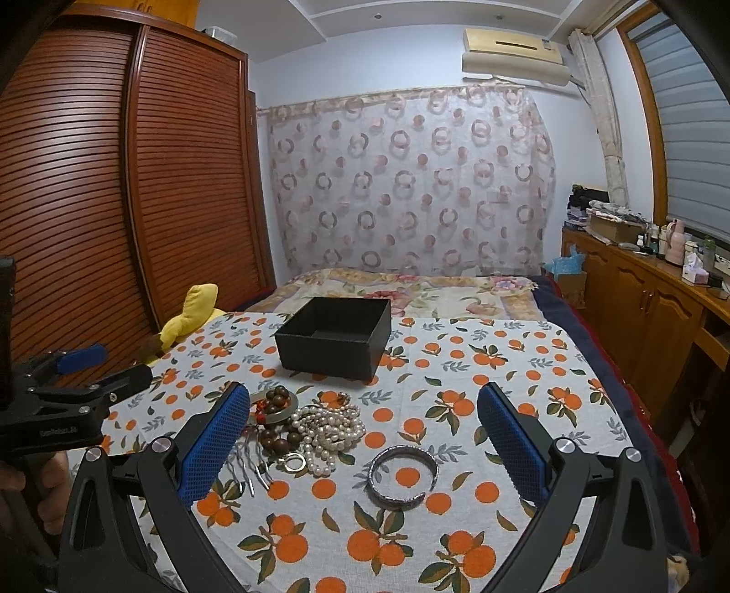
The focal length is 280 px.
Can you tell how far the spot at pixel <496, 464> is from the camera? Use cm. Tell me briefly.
The depth of the spot at pixel <496, 464> is 20.3 centimeters.
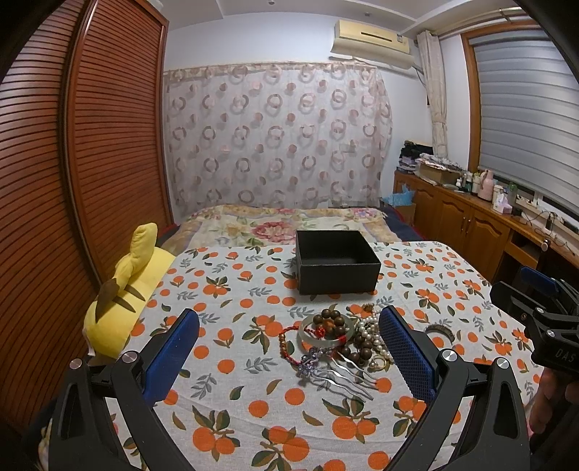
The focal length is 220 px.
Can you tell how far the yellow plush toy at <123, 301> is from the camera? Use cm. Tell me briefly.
The depth of the yellow plush toy at <123, 301> is 42.3 centimeters.
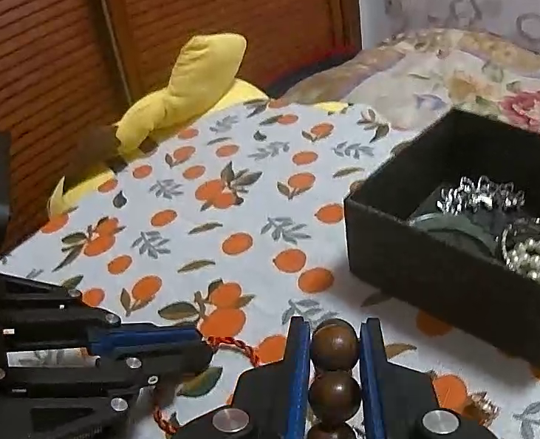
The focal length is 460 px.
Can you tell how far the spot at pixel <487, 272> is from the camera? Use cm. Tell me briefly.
The depth of the spot at pixel <487, 272> is 18.1 centimeters.
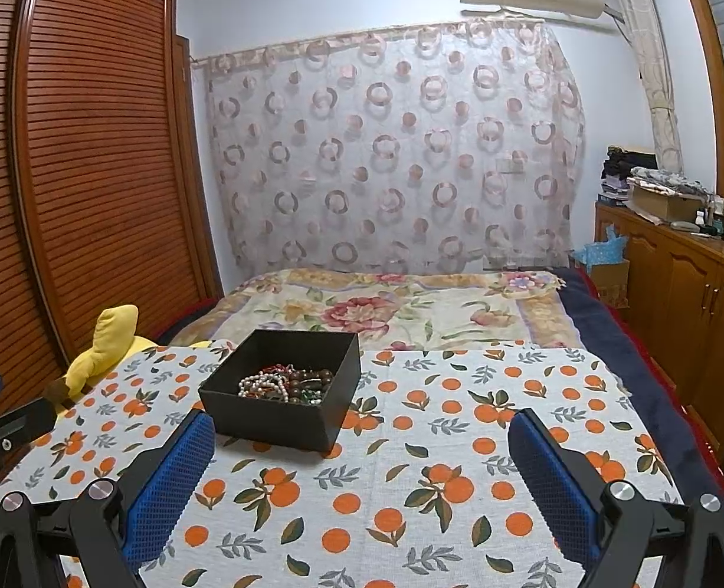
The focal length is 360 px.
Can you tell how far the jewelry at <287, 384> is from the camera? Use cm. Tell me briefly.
The depth of the jewelry at <287, 384> is 36.9 centimeters.
